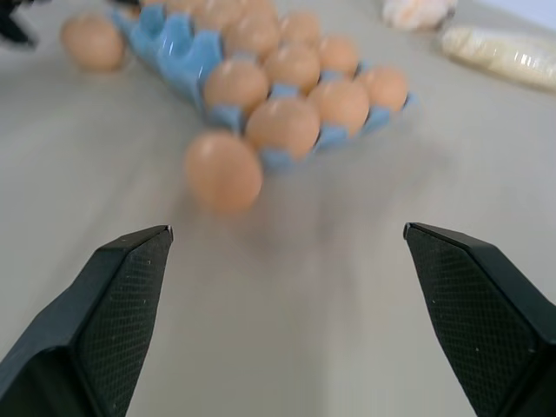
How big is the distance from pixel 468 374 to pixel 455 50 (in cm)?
42.5

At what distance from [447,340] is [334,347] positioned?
0.251 feet

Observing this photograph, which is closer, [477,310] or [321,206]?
[477,310]

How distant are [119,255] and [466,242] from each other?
76 mm

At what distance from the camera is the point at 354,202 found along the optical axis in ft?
0.71

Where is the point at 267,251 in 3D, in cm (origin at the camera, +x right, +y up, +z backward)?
(-0.4, -2.4, -18.2)

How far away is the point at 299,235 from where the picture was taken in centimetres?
19.3

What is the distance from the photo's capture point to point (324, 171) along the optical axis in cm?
23.7

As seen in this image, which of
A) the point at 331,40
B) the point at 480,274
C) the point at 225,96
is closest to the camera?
the point at 480,274

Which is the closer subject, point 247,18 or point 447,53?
point 247,18

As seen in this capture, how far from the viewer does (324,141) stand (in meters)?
0.22

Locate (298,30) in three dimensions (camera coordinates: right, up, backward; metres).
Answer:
(0.022, 0.155, -0.304)

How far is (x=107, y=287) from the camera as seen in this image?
0.06 meters

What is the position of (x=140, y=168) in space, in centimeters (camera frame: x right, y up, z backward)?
(-8.5, 2.4, -21.9)

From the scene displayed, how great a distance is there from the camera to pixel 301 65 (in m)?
0.25

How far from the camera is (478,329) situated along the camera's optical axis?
6.9cm

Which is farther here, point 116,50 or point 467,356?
point 116,50

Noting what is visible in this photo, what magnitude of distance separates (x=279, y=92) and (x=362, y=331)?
16.1cm

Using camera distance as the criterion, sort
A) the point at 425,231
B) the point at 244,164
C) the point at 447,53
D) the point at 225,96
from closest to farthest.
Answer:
1. the point at 425,231
2. the point at 244,164
3. the point at 225,96
4. the point at 447,53

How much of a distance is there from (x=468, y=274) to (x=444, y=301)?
0.01 meters

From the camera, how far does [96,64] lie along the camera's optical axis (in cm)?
27.8

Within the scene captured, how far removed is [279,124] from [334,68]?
11.0 centimetres

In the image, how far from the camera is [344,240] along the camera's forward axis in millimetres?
193
